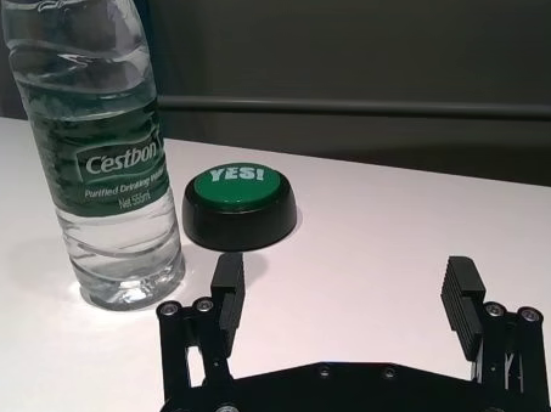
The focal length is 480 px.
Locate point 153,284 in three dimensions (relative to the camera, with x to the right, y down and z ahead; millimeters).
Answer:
(-70, 46, 282)

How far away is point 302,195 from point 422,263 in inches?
4.80

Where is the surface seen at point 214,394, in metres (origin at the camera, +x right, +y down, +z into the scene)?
(-0.014, 0.042, 0.109)

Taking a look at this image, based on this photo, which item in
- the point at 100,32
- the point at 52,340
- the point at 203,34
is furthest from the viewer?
the point at 203,34

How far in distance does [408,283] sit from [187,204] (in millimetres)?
156

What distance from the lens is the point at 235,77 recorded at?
903mm

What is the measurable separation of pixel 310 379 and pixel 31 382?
19.4 cm

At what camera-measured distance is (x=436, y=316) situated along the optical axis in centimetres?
26.4

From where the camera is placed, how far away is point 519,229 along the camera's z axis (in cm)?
33.0

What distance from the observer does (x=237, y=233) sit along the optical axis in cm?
31.8

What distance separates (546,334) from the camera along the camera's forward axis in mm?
246

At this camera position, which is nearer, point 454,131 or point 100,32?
point 100,32

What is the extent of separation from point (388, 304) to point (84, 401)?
16.6cm

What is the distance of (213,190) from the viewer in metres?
0.33

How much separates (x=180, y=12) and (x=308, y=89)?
262 mm

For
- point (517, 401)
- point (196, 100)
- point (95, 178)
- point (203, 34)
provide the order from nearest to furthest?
point (517, 401) → point (95, 178) → point (196, 100) → point (203, 34)

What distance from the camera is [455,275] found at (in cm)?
15.9

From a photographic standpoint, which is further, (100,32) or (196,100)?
(196,100)

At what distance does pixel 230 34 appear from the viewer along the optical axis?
0.86 meters

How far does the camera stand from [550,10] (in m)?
0.71

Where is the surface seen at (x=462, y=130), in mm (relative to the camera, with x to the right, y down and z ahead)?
(332, -134, 825)

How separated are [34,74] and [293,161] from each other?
0.857 feet

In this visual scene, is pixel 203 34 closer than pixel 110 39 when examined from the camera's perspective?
No
